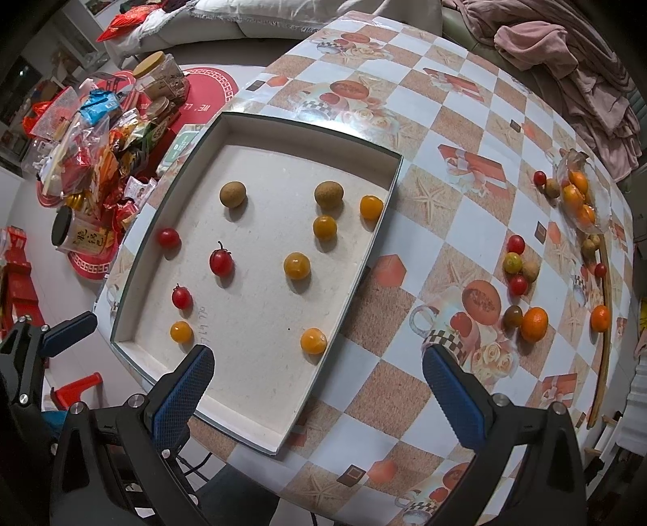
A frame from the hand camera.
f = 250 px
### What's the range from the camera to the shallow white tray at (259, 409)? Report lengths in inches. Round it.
8 in.

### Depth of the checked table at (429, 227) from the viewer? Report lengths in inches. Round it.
9 in.

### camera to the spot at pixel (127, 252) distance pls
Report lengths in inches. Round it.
I'd say 10 in.

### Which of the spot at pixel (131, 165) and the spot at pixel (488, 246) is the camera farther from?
Looks like the spot at pixel (131, 165).

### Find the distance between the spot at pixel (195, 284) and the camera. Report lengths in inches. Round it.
The spot at pixel (195, 284) sits about 9 in away.

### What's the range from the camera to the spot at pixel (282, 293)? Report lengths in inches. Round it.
I'd say 9 in.

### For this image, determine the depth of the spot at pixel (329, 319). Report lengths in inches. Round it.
About 9 in.

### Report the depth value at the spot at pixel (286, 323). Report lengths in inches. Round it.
Approximately 9 in.

